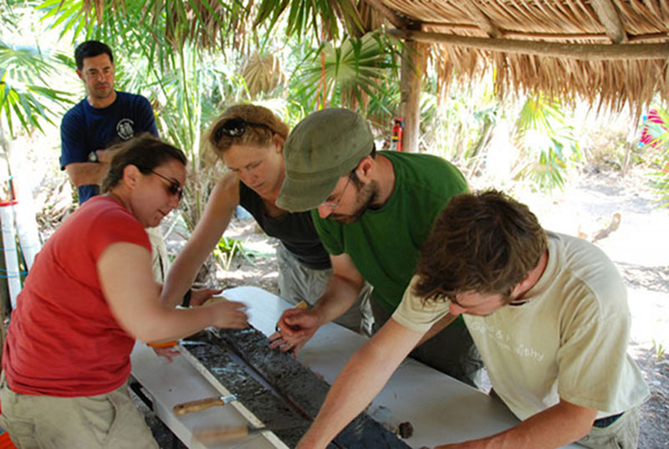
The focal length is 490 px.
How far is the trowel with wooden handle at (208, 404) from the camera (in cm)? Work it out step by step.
Endpoints: (173, 410), (236, 397)
Actual span: about 21.9 cm
Span in pixels = sqrt((236 - 173)^2 + (410 - 397)^2) = 64 px
Depth = focal length * actual span / span in pixels = 490 * 21.9 / 64 = 167.7 cm
